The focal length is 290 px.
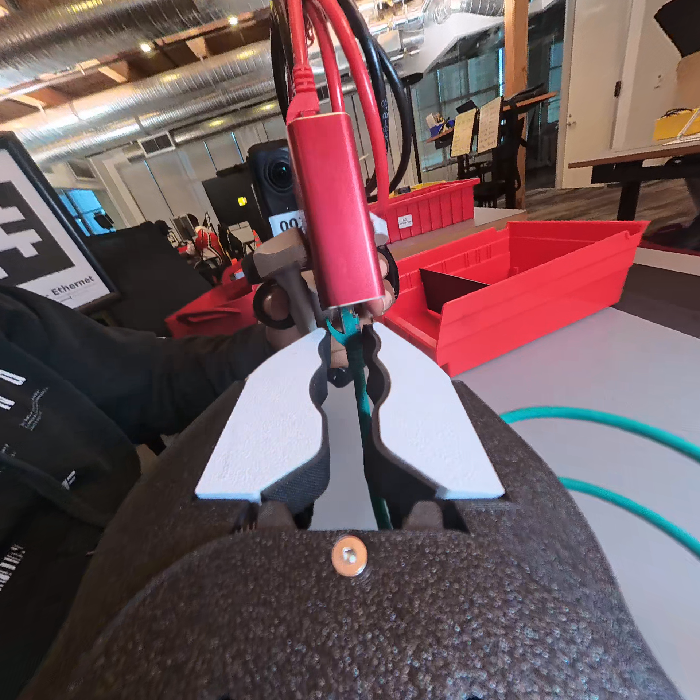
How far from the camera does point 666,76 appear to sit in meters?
3.424

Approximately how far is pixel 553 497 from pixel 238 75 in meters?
6.303

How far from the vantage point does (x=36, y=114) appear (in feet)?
13.725

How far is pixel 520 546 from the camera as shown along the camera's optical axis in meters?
0.054

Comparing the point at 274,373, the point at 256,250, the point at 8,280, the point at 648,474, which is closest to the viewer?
the point at 274,373

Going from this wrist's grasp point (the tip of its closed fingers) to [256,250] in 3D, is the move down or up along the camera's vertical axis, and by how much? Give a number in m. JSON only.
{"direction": "up", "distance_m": 0.044}

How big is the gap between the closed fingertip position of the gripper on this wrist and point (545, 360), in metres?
0.299

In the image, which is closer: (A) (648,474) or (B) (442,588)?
(B) (442,588)

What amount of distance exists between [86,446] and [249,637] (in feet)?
1.100

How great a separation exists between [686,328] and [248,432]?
0.471 m

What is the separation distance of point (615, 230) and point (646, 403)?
244mm

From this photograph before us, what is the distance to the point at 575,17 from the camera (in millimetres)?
3912

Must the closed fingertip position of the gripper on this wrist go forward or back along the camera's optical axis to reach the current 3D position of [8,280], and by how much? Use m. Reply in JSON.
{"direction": "forward", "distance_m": 0.358}

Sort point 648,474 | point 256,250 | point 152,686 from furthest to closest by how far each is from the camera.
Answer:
point 648,474
point 256,250
point 152,686

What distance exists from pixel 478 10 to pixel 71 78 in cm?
539.6

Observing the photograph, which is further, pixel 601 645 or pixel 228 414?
pixel 228 414

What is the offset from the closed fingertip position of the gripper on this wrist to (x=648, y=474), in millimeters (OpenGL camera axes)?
(212, -96, -64)

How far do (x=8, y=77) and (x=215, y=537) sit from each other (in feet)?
15.583

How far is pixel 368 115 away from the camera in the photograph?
11.7 centimetres

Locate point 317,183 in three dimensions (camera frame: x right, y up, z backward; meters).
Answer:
(-0.012, 0.058, -0.103)

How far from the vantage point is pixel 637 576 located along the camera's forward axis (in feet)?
0.541

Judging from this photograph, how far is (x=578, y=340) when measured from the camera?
0.354 meters

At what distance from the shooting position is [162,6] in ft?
8.208

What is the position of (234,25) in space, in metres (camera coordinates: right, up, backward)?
(-1.554, 4.382, -3.969)

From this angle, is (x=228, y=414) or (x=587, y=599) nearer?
(x=587, y=599)

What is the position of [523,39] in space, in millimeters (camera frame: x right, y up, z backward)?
(1958, 3503, -3310)

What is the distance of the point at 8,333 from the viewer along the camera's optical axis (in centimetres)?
27.9
